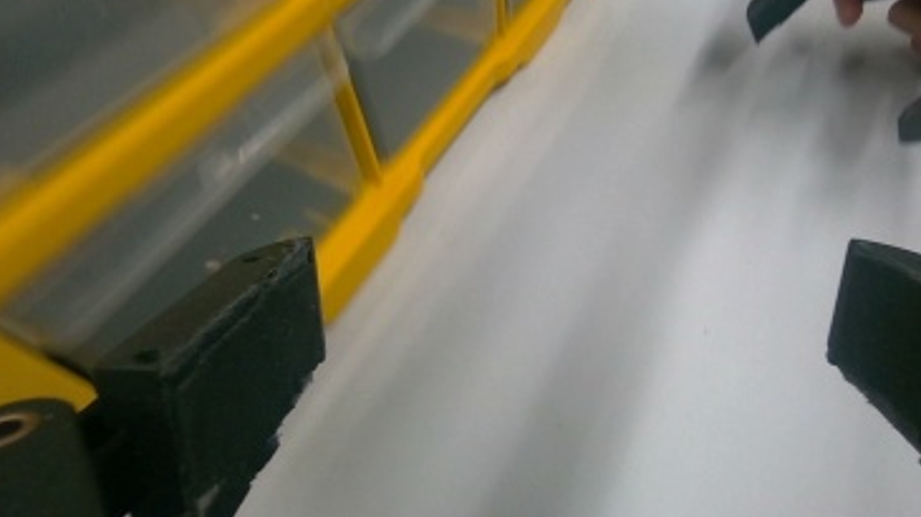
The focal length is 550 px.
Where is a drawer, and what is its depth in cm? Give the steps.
Pixel: (261, 187)
Edge pixels: (64, 354), (338, 120)
Size in the image = √((338 − 64)² + (354 − 120)²) = 360 px
Actual size ≈ 10.9 cm
Distance from the camera = focal length × actual size ÷ size in the image = 550 × 10.9 ÷ 360 = 16.7 cm
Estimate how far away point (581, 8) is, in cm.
36.7
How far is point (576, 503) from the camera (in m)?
0.189
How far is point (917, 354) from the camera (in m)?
0.076
